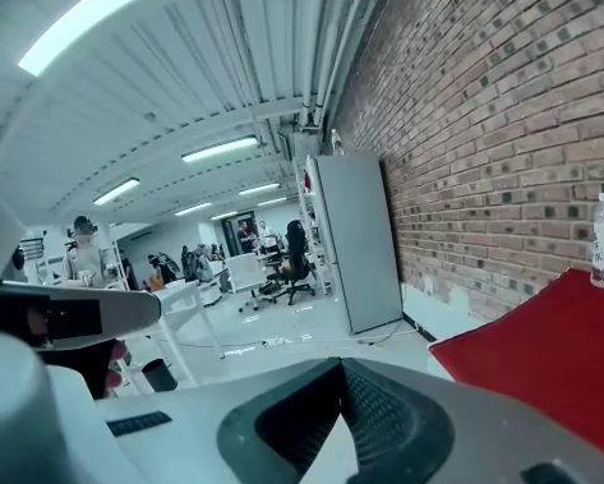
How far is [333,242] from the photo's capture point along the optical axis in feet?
4.677

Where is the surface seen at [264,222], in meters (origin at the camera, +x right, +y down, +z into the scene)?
(-0.751, -0.390, 3.973)

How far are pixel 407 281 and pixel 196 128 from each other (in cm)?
334.3

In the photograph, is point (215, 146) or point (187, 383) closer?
point (187, 383)

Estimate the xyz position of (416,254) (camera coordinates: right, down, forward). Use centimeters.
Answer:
(81.1, 7.9, 121.4)

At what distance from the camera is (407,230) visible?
1288 millimetres

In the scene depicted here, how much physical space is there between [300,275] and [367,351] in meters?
1.626

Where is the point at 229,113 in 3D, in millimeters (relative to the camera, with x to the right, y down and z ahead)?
(-1095, -1852, 2561)

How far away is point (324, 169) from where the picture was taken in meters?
1.395

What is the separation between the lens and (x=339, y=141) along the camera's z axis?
4.661 ft

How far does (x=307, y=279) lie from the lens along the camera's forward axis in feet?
11.688

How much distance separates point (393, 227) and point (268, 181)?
3.215 m

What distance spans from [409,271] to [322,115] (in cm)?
231.1

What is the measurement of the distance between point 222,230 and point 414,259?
4039 mm

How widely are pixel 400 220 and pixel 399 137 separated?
61.3 cm

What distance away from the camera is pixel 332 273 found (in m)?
1.491

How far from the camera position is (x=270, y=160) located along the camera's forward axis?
402.8cm

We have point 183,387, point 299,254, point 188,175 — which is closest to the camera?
point 183,387

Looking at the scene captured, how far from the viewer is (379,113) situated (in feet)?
4.248

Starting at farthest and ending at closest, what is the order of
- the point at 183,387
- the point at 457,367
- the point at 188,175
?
1. the point at 188,175
2. the point at 183,387
3. the point at 457,367

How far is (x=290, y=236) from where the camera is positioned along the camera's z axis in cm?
276.1

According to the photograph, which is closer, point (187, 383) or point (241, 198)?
point (187, 383)

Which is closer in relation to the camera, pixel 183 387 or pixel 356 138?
pixel 183 387
